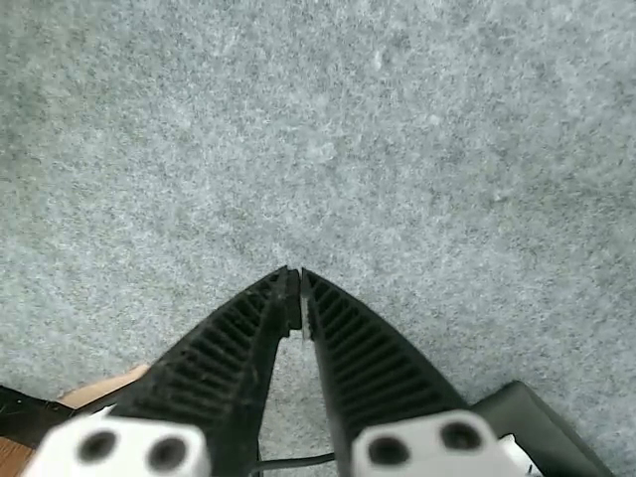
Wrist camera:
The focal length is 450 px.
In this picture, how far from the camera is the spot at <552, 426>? 25.1 centimeters.
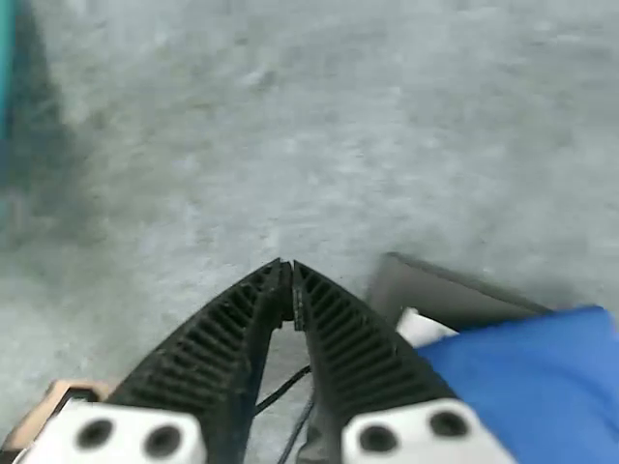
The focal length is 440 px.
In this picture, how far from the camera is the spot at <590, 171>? 23.1 centimeters.
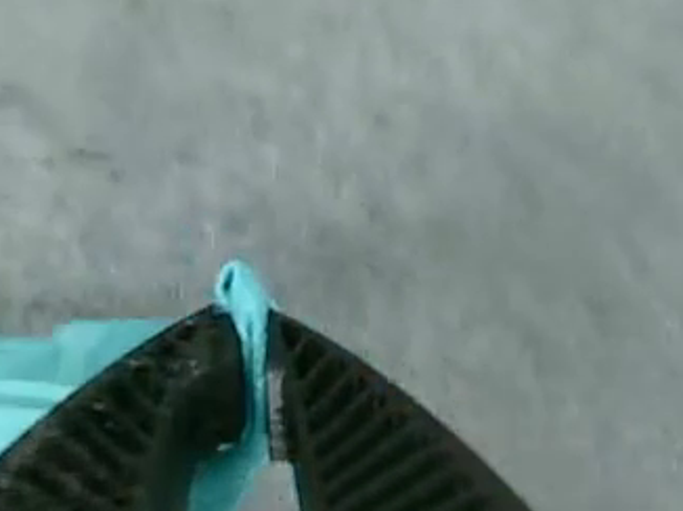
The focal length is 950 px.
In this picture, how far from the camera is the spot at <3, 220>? 29.9 centimeters.
